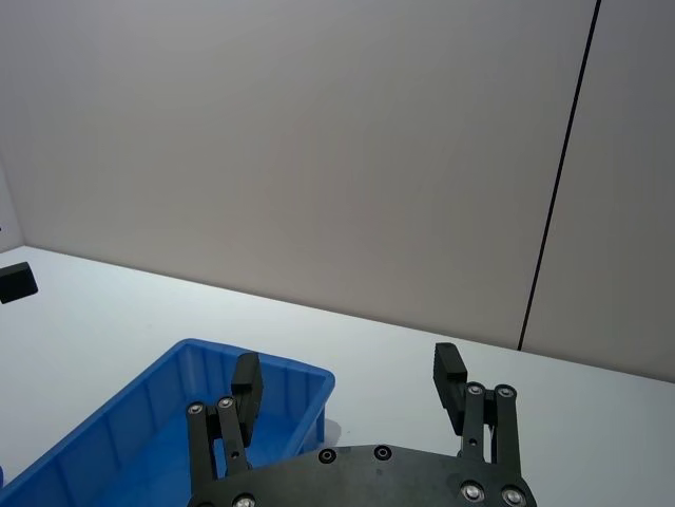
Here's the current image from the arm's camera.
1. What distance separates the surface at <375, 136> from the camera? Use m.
0.536m
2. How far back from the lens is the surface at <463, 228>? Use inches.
21.1in
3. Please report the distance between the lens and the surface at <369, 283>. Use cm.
61.5cm
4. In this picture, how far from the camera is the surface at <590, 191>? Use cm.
46.7cm
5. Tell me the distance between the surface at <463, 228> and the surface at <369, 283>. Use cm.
15.9cm
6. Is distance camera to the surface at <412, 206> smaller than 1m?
yes
